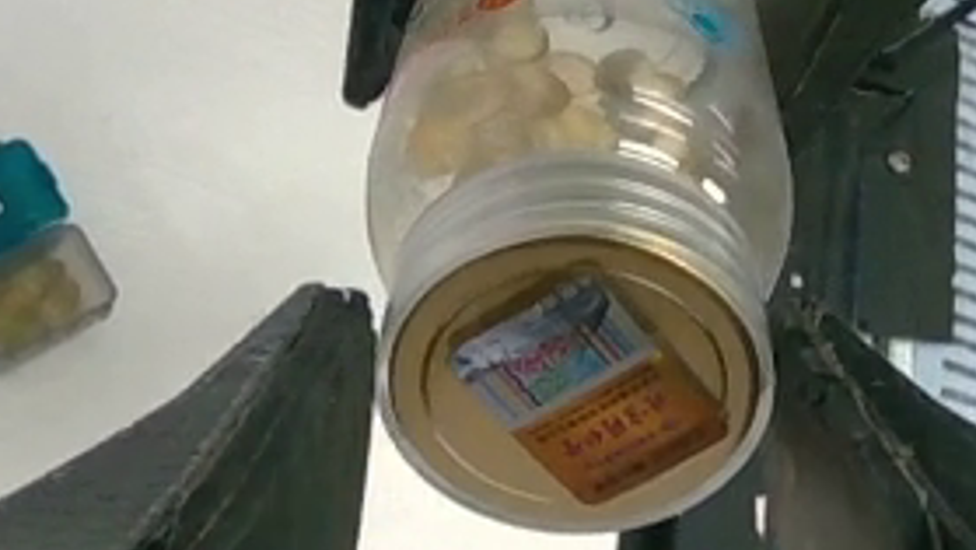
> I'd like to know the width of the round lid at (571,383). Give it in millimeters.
Maybe 38 mm.
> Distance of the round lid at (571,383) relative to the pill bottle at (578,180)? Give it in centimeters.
Close to 2.0 cm.
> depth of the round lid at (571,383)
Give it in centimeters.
Estimated at 13.5 cm.
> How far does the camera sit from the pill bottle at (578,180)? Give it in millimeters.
133 mm, roughly.
